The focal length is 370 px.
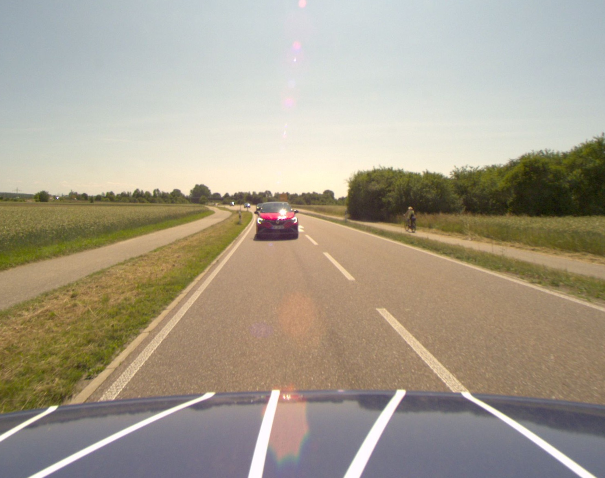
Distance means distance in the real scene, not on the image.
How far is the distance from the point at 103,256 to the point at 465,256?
11953mm

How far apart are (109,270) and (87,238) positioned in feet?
27.2

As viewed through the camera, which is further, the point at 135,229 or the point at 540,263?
the point at 135,229

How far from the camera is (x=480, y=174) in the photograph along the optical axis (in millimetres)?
37988

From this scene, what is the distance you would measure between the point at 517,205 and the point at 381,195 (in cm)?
1230

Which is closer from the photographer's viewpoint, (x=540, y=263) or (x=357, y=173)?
(x=540, y=263)

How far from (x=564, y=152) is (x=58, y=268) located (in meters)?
45.4

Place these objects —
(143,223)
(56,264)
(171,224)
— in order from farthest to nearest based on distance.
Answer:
(171,224)
(143,223)
(56,264)

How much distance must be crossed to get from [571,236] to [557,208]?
898 inches

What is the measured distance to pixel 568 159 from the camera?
3745 centimetres

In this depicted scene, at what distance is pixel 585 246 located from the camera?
48.9 feet

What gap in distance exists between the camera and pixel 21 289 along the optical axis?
813 centimetres

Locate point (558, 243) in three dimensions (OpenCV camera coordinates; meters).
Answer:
(10.62, 0.10, 16.47)

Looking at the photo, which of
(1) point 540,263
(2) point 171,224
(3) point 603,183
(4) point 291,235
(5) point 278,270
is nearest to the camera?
(5) point 278,270

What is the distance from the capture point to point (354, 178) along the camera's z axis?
42.2 metres

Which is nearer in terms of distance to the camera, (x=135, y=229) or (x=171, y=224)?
(x=135, y=229)

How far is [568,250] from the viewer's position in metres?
15.7

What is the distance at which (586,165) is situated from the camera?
3522cm

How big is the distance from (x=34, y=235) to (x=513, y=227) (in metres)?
21.2

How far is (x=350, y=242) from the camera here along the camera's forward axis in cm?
1484

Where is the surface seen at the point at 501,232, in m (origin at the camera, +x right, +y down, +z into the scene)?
(10.17, -0.41, 20.05)

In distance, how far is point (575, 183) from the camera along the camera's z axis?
34.7 meters

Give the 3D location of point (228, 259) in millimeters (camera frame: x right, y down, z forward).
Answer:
(-2283, 588, 11111)
